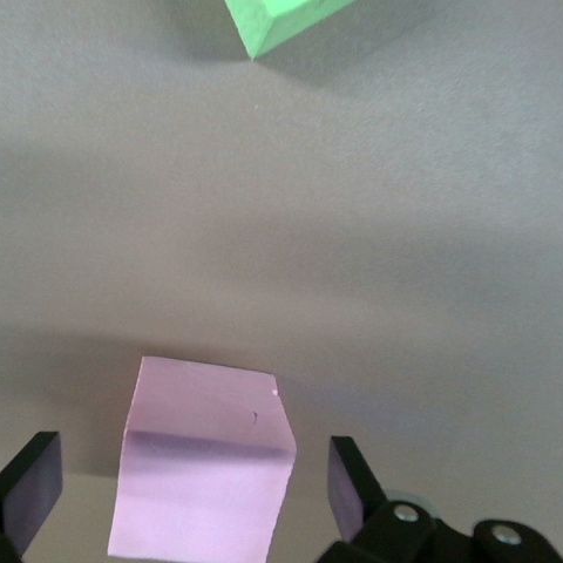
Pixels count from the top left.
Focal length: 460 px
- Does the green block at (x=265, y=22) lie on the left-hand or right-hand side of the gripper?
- For the green block at (x=265, y=22), it's right.
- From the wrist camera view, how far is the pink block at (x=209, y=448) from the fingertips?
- The gap is 10 mm.
